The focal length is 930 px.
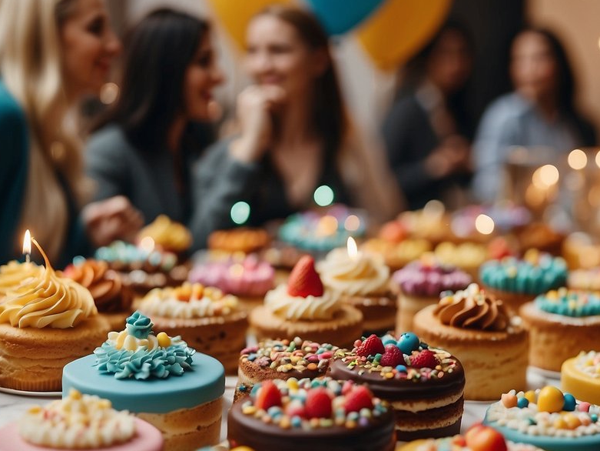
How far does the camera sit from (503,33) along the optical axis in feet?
32.4

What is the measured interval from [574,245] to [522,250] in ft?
0.86

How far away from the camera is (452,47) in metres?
7.33

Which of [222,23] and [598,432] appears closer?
[598,432]

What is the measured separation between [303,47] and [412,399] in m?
3.04

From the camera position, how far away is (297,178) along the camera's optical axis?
4986mm

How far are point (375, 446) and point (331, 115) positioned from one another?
11.4 ft

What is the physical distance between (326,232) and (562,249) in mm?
1087

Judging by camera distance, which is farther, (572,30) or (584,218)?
(572,30)

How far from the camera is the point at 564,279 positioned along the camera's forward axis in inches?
121

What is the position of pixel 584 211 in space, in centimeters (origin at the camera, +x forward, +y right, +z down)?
(448, 138, -7)

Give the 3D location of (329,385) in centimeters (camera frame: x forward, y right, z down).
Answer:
(186, 6, 32)

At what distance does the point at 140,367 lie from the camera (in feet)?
6.45

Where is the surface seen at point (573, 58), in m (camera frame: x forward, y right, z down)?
(8.65, 2.55, -1.56)

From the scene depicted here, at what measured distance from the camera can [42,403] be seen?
2262mm

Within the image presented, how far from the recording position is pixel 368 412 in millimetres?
1770

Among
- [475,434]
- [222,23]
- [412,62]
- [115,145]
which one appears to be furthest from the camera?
[412,62]

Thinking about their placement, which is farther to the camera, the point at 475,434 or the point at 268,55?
the point at 268,55

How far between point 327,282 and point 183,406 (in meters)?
1.08

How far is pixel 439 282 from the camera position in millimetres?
2916

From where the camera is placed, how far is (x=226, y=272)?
9.94 feet

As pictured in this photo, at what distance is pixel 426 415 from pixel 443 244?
1838mm

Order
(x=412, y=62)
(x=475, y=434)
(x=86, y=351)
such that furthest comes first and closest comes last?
1. (x=412, y=62)
2. (x=86, y=351)
3. (x=475, y=434)
